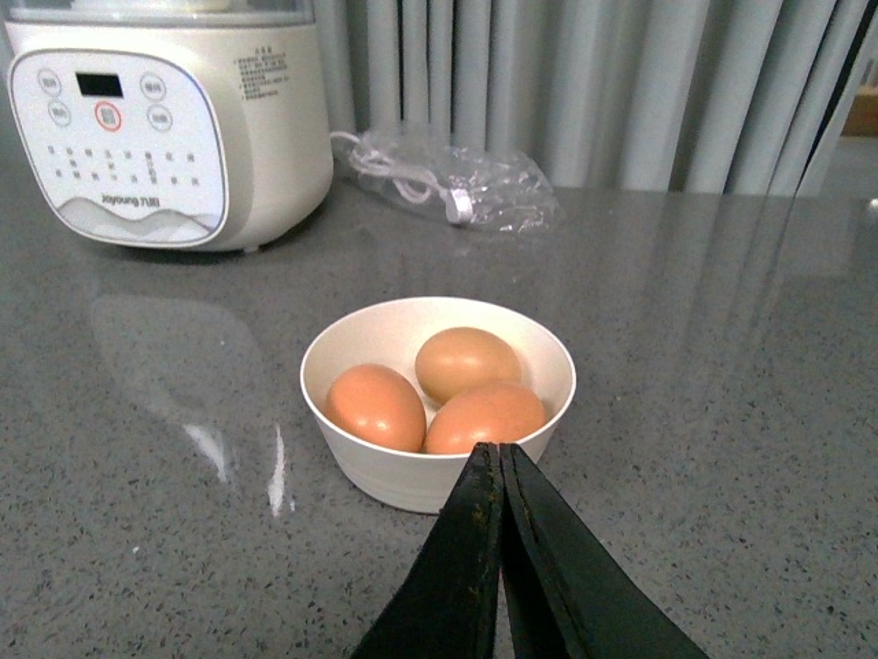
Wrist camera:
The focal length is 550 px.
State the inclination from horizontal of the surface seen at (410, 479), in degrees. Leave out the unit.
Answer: 73
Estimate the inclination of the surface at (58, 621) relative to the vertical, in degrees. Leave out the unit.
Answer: 90
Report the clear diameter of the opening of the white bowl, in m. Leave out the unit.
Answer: 0.111
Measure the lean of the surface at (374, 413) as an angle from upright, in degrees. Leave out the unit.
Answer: 70
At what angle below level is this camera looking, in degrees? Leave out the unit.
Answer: 31
